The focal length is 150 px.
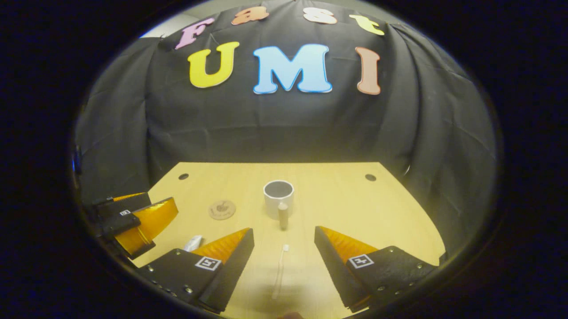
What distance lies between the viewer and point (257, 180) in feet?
1.79

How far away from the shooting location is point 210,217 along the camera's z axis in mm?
353

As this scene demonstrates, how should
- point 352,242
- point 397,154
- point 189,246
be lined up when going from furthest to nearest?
point 397,154, point 189,246, point 352,242

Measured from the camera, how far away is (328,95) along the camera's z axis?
1.750 feet

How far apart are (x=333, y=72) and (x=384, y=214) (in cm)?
65.5

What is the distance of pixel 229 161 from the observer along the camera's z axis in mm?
727

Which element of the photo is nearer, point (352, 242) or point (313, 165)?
point (352, 242)

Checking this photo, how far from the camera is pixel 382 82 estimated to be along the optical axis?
45.9cm

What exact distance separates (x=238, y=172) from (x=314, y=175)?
1.057 feet

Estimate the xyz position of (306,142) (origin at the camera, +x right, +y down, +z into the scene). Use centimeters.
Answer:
(10.2, -10.8, 65.5)

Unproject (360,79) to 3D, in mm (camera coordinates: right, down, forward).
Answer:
(344, -431, 470)

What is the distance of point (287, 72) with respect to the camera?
0.50 m

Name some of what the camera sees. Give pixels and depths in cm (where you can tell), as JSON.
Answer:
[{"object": "white ceramic cup", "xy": [278, 197]}, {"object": "pale wooden desk", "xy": [355, 208], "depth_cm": 39.2}, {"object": "slim pale toothbrush", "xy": [280, 270], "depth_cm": 22.1}]

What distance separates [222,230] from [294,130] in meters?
0.53

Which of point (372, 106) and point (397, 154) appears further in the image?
point (397, 154)

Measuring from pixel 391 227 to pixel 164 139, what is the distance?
1.19 meters

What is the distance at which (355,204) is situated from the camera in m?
0.41

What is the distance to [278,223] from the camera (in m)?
0.36
